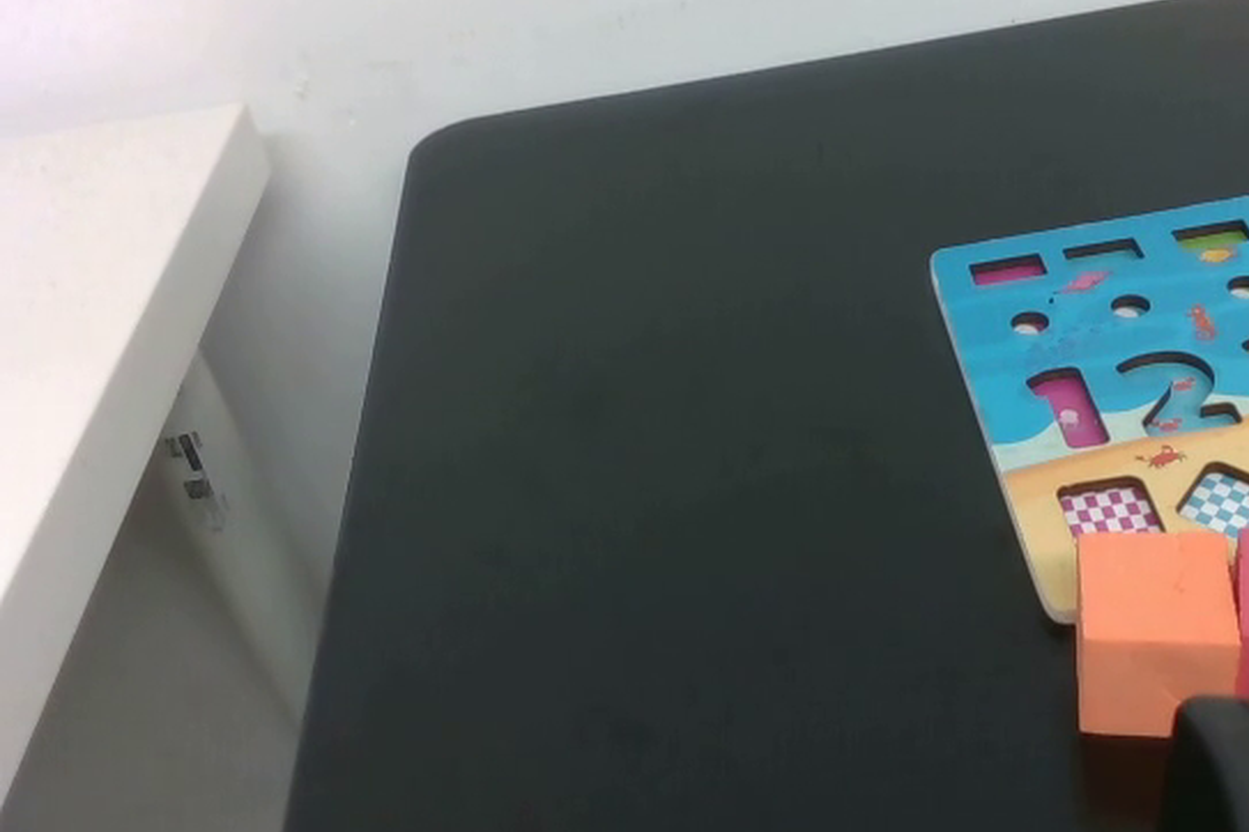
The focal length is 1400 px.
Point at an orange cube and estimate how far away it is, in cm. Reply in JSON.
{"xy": [1158, 610], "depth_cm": 32.0}
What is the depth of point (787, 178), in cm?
55.6
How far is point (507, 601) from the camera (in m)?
0.389
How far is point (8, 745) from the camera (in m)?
0.371
